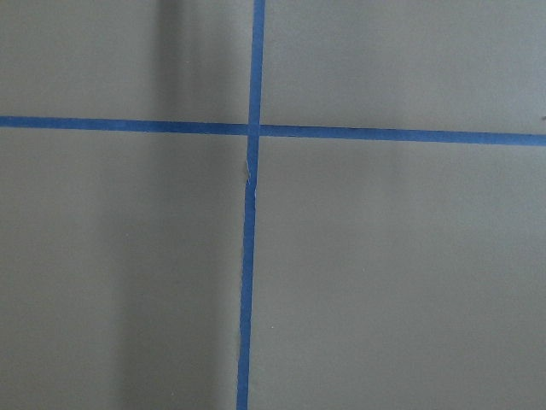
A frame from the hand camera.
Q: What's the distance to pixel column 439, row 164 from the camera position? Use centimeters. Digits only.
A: 35.0
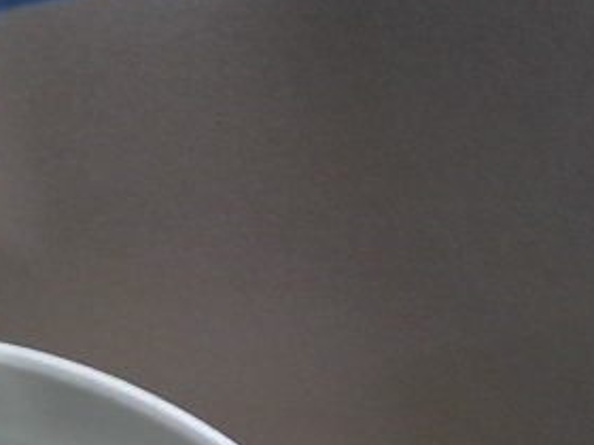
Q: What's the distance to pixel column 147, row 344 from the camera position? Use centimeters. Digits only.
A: 17.6
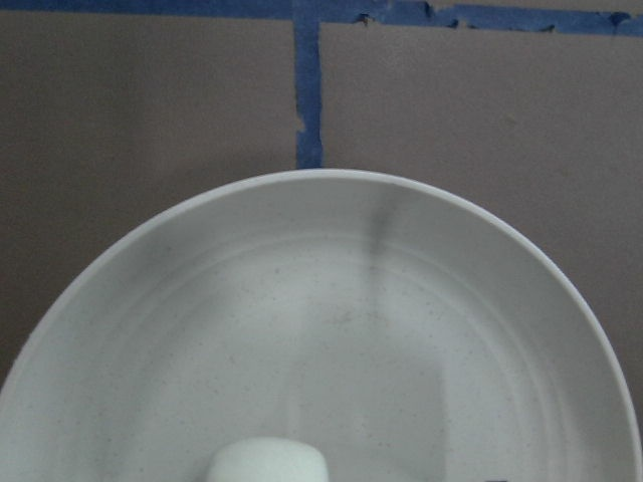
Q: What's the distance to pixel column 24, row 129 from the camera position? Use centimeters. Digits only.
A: 16.0
